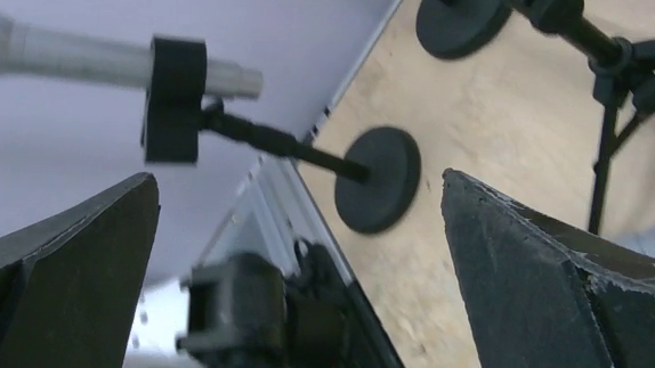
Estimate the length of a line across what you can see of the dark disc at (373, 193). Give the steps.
Actual size ≈ 10.5 cm
Edges: (359, 233), (397, 129)
Size in the image = √((397 - 359)² + (233 - 129)²) = 111 px
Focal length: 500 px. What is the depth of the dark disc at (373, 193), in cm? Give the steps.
Depth = focal length × actual size / size in the image = 500 × 10.5 / 111 = 47.3 cm
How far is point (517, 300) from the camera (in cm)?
9.5
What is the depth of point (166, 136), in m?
0.375
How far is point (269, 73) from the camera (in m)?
0.639
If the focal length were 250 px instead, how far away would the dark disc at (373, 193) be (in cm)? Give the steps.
Depth = focal length × actual size / size in the image = 250 × 10.5 / 111 = 23.6 cm
